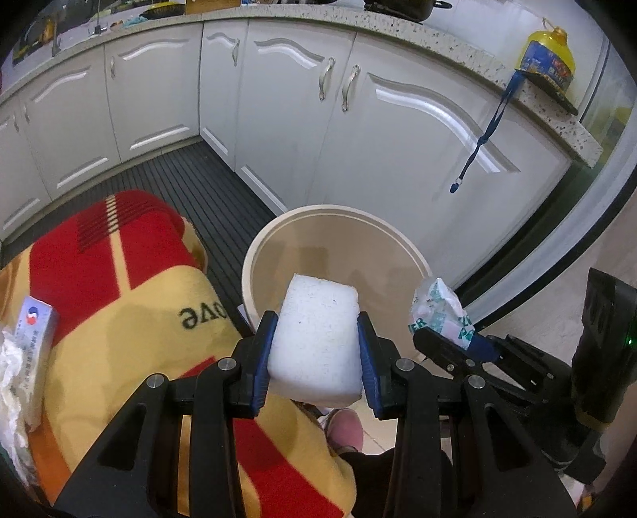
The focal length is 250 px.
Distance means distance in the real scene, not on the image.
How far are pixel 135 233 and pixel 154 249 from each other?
1.33 inches

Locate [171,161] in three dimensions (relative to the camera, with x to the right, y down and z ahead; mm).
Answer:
(-735, -505, 1024)

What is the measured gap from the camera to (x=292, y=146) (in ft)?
2.054

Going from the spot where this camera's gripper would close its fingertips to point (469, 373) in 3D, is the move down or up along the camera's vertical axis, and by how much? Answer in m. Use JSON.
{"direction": "down", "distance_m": 0.028}

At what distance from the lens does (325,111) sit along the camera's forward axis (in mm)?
485

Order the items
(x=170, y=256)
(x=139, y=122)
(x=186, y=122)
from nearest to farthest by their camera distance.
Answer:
(x=170, y=256), (x=139, y=122), (x=186, y=122)

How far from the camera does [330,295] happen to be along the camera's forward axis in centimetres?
11.5

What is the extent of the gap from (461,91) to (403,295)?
353mm

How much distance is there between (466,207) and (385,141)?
0.195 m

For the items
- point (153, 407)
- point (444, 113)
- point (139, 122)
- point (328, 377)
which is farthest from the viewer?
point (139, 122)

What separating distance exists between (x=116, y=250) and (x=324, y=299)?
20.4cm

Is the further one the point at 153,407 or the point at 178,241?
the point at 178,241

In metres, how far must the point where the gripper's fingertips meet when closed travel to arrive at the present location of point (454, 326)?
0.093

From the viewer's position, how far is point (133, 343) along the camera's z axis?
137 mm

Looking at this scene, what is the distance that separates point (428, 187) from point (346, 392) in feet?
1.346

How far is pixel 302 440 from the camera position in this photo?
0.135m

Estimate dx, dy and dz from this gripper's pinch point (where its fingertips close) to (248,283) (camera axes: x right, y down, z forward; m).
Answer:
(-0.074, -0.010, 0.132)

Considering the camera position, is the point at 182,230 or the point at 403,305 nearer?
the point at 182,230

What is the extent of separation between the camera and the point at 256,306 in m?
0.264

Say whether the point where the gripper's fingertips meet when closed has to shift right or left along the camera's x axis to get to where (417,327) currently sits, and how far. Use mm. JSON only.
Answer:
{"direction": "right", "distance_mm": 71}

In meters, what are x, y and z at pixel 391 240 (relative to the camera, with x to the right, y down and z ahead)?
(0.121, -0.032, 0.376)

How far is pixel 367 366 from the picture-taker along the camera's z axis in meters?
0.084

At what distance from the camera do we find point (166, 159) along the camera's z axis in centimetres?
102.5

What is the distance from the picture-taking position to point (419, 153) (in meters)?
0.378

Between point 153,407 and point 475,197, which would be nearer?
point 153,407

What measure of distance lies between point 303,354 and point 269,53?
74.8 cm

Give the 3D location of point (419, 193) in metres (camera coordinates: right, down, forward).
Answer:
(0.194, -0.126, 0.419)
